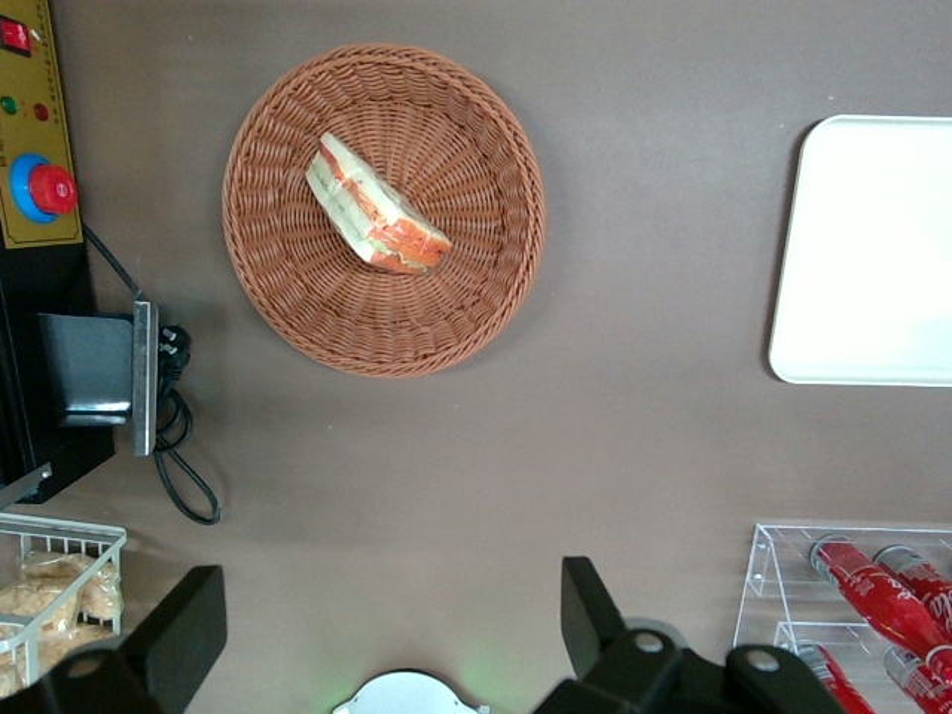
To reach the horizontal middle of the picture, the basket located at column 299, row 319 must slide right.
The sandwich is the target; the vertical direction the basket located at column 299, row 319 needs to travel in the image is up.
